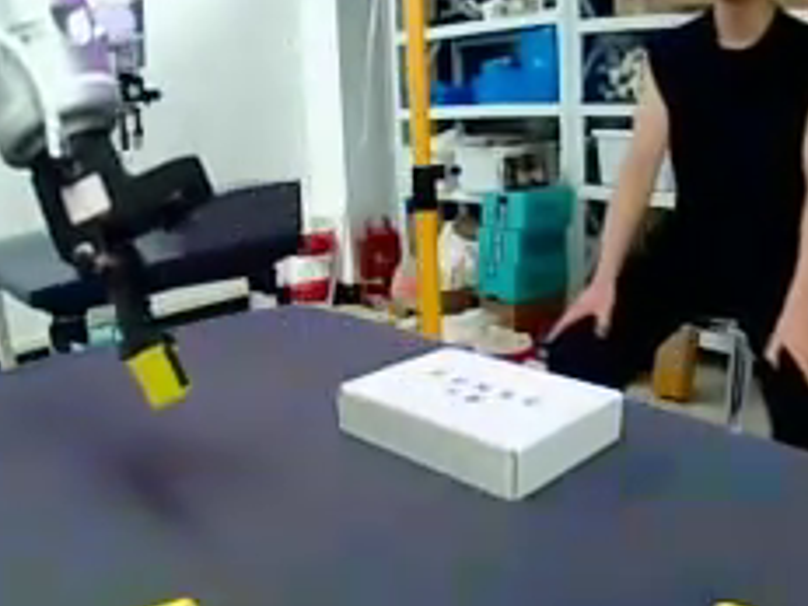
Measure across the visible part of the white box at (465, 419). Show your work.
True span ≈ 21.9 cm
Edge pixels: (340, 388), (591, 451)
Span in the image = sqrt((591 - 340)^2 + (451 - 388)^2) = 259 px
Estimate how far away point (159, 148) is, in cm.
336.8
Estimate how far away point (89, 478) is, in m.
0.568
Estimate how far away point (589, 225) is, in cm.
319.1
